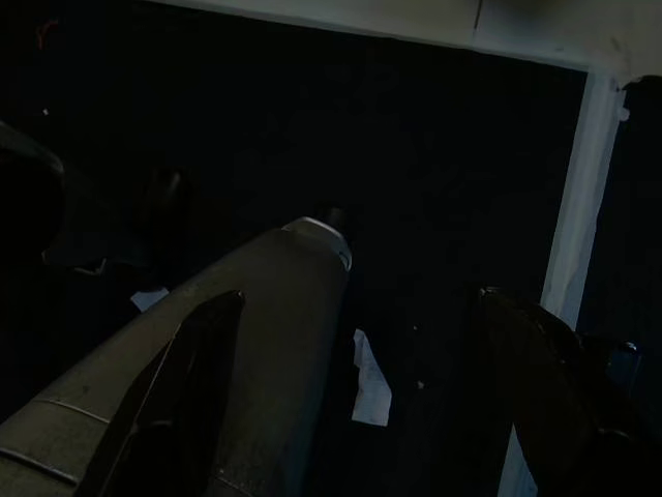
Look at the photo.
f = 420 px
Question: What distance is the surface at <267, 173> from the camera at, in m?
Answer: Approx. 0.633 m.

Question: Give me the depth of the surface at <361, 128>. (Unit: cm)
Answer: Approx. 61.6 cm.

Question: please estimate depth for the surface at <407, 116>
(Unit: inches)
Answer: Approx. 23.9 in.

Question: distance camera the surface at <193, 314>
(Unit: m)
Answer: Approx. 0.091 m.

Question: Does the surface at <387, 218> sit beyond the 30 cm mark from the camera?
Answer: Yes.

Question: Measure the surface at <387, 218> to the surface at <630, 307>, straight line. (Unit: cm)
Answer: Approx. 36.4 cm.

